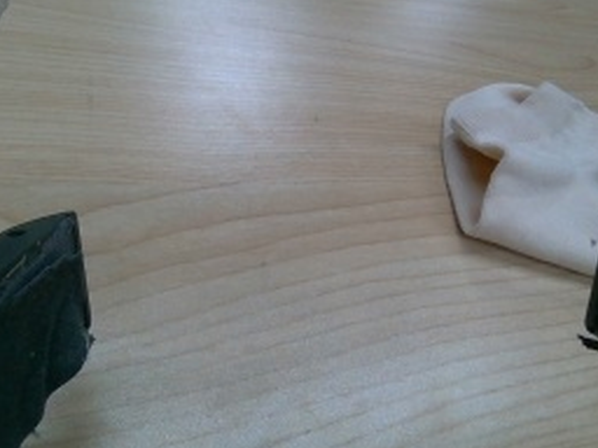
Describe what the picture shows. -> A folded or crumpled cream-coloured piece of fabric lies on a light wood-grain surface, with dark gripper fingers at the left and right edges.
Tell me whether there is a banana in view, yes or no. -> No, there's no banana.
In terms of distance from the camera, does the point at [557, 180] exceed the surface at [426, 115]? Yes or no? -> No.
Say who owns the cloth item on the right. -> Can't tell from the photo.
